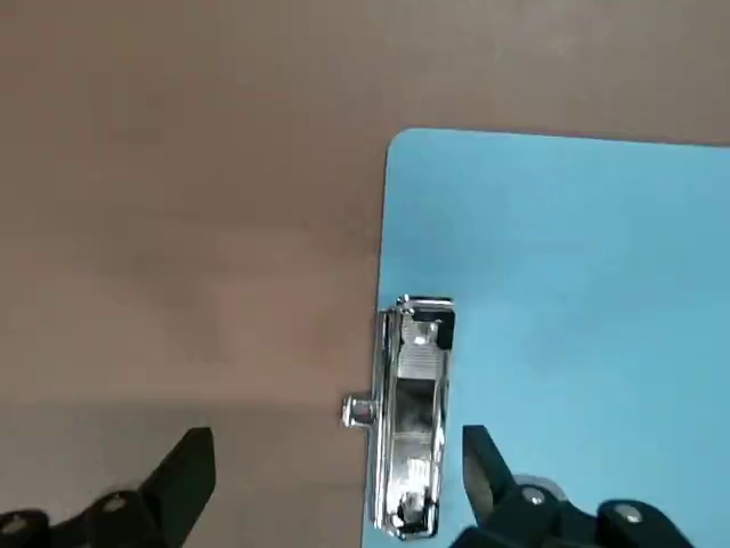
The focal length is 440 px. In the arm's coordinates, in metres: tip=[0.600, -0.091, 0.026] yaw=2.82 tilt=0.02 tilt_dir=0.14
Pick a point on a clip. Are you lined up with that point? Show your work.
Clip: at (413, 411)
Where the gripper would land: (345, 409)
Error right in the picture ≈ 0.026 m
Error up in the picture ≈ 0.000 m
Picture right, in the arm's axes = (cos(yaw), sin(yaw)) = (cos(2.82), sin(2.82)) = (-0.949, 0.316)
Picture up, in the arm's axes = (-sin(yaw), cos(yaw)) = (-0.316, -0.949)
Move = error right · picture right + error up · picture up = 0.026 · (-0.949, 0.316) + 0.000 · (-0.316, -0.949) = (-0.025, 0.008) m
New position = tip + move = (0.600, -0.091) + (-0.025, 0.008) = (0.575, -0.083) m
Length of the move = √((-0.025)² + 0.008²) = 0.026 m
Lined up (within 0.02 m)? 0.026 ≥ 0.02, so no
